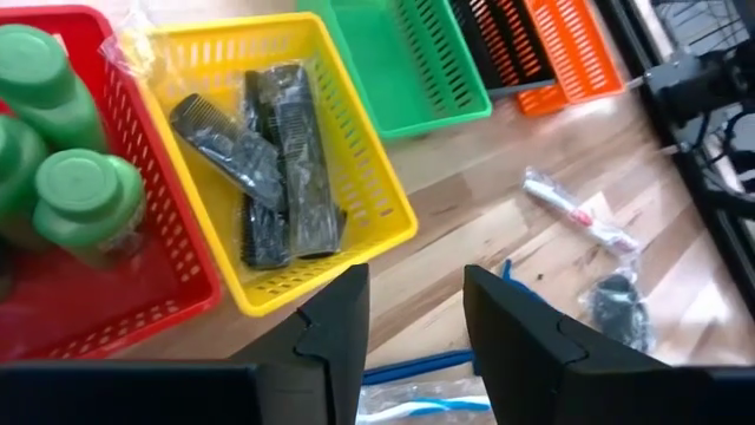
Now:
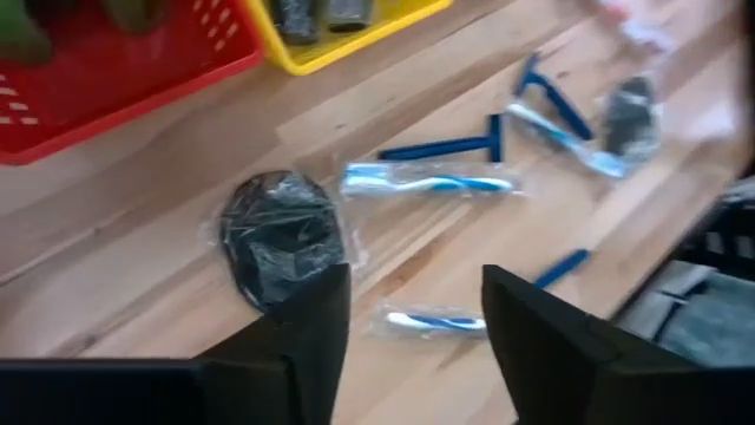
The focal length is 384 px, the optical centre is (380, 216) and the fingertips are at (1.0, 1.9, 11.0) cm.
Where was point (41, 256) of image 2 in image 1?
out of view
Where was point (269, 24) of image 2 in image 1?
[231, 264]
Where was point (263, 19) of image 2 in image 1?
[225, 261]
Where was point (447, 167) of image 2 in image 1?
[426, 388]
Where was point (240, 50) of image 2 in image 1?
[199, 292]
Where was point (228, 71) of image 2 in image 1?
[187, 314]
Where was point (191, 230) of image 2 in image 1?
out of view
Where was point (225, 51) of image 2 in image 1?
[188, 287]
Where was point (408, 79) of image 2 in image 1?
[381, 295]
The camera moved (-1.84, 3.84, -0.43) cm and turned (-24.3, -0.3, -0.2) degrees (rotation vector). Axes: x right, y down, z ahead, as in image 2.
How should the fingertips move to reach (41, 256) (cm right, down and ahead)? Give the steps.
Same point in image 1: out of view, so can't triangulate
Estimated depth ~ 19.5 cm
Right of the camera ~ -17.5 cm
Down from the camera ~ 2.1 cm
Offset = (right, down, depth) - fingertips = (-17.5, 2.1, 19.5) - (1.0, 1.9, 11.0) = (-18.5, 0.2, 8.5) cm
Between the fingers? no
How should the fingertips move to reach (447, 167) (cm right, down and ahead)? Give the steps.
Same point in image 1: (426, 388)
Lens distortion: small
Without the rotation = (426, 388) rotated by (24.3, 0.3, 0.2) degrees = (424, 215)
Shift in y = 215 - 167 = 48 px
Pixels from centre = 215 - 216 = -1 px
Depth = (focal length * move down - pixels from centre * move ahead) / shift = (384 * 3.84 - (-1) * (-0.43)) / 48 = (1474.56 - 0.43) / 48 = 1474.13 / 48 = 30.7 cm
Right of the camera = (x - centre x) * depth / focal length = (447 - 380) * 30.7 / 384 = 5.4 cm
Down from the camera = (y - centre y) * depth / focal length = (167 - 216) * 30.7 / 384 = -3.9 cm
Offset = (right, down, depth) - fingertips = (5.4, -3.9, 30.7) - (1.0, 1.9, 11.0) = (4.4, -5.8, 19.7) cm
Between the fingers? no
